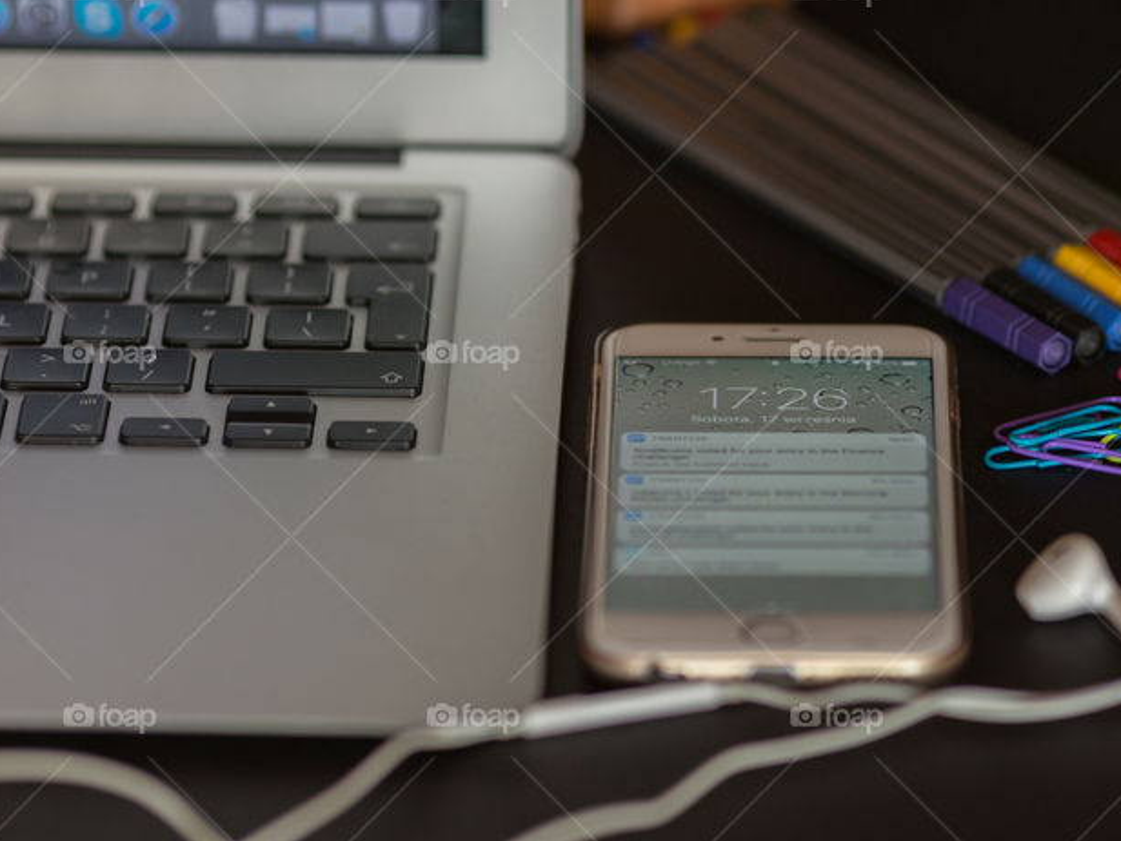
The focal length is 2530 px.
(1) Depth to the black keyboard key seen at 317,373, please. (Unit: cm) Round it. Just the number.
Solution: 47
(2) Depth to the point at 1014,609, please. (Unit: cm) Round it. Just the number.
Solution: 45
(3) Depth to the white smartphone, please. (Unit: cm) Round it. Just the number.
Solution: 46
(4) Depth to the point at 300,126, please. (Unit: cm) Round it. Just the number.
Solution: 52
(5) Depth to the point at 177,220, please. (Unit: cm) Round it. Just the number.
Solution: 50
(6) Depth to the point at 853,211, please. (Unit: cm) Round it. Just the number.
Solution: 54
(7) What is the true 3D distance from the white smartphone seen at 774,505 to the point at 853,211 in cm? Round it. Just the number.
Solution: 11
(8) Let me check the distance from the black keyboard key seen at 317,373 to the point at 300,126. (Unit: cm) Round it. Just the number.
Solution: 7
